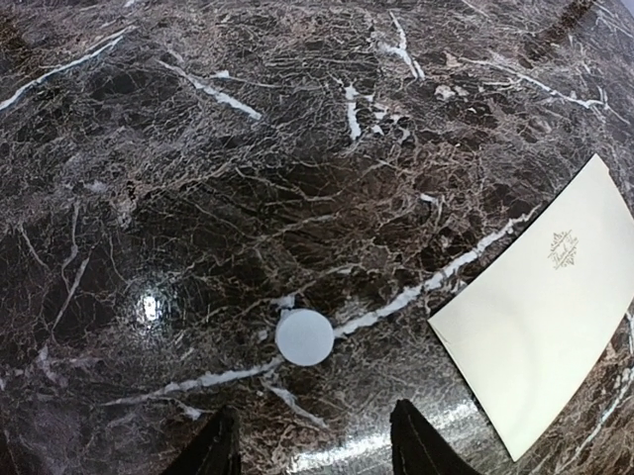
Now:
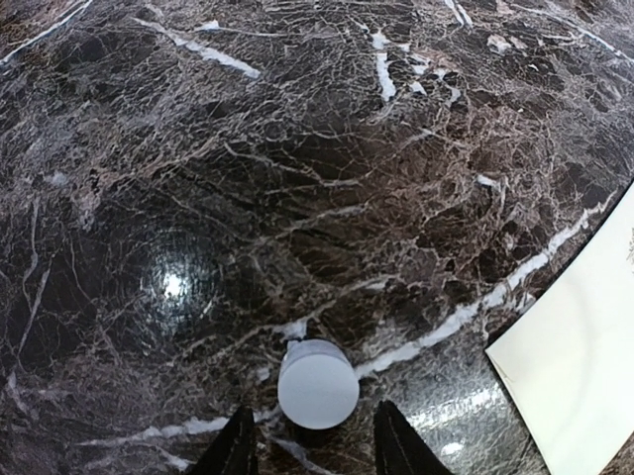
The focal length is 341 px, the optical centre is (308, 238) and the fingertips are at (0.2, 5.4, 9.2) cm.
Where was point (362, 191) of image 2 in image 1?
[334, 204]
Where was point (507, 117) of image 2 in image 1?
[446, 150]
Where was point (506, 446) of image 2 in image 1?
[453, 401]
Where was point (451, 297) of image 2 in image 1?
[399, 280]
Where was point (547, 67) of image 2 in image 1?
[484, 109]
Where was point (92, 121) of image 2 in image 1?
[127, 143]
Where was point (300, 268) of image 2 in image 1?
[290, 258]
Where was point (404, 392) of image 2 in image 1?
[367, 350]
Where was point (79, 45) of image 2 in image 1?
[111, 77]
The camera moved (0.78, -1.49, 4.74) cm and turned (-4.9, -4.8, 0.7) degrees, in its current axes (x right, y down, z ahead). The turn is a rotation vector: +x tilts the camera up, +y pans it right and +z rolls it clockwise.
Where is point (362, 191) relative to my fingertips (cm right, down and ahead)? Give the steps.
Match in image 1: (334, 204)
Lens distortion: too large to triangulate
Estimated depth ≈ 12.2 cm
Right of the camera = (x - centre x) * depth / focal length = (362 - 308) * 12.2 / 341 = 1.9 cm
Down from the camera = (y - centre y) * depth / focal length = (191 - 238) * 12.2 / 341 = -1.7 cm
From the fingertips = (right, down, depth) - fingertips = (1.9, -1.7, 12.2) - (0.2, 5.4, 9.2) = (1.7, -7.1, 3.0) cm
Would closing now pinch that exact spot? no
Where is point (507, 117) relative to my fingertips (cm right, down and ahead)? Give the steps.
Match in image 1: (446, 150)
Lens distortion: too large to triangulate
Estimated depth ≈ 12.9 cm
Right of the camera ≈ 9.0 cm
Down from the camera ≈ -5.5 cm
From the fingertips = (right, down, depth) - fingertips = (9.0, -5.5, 12.9) - (0.2, 5.4, 9.2) = (8.8, -10.9, 3.7) cm
Would closing now pinch that exact spot? no
